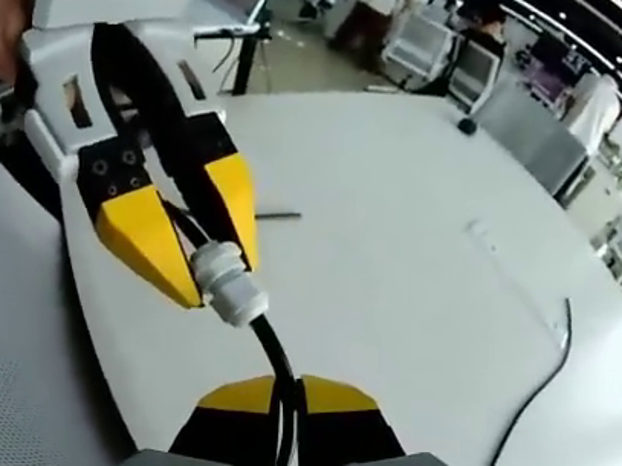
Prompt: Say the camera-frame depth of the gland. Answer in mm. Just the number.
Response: 113

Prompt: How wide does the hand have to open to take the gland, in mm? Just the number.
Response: 19

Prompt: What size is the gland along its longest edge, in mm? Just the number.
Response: 32

